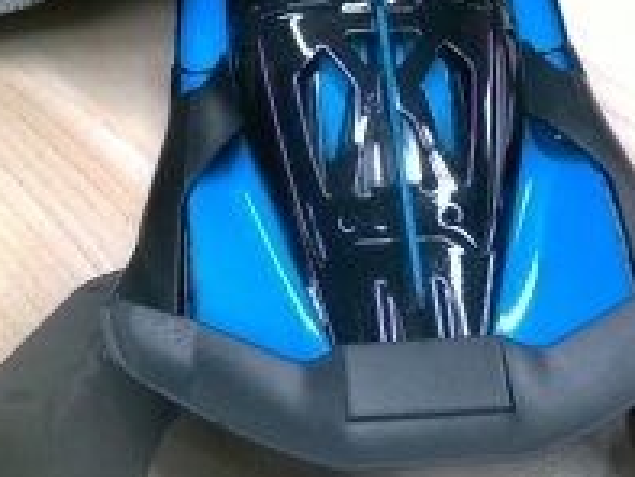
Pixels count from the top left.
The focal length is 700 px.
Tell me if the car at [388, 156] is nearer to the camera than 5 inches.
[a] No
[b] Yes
b
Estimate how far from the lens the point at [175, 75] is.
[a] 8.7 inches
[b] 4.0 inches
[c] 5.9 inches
b
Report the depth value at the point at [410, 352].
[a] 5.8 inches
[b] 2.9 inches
b
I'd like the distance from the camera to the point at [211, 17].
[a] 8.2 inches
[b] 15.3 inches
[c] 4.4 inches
c
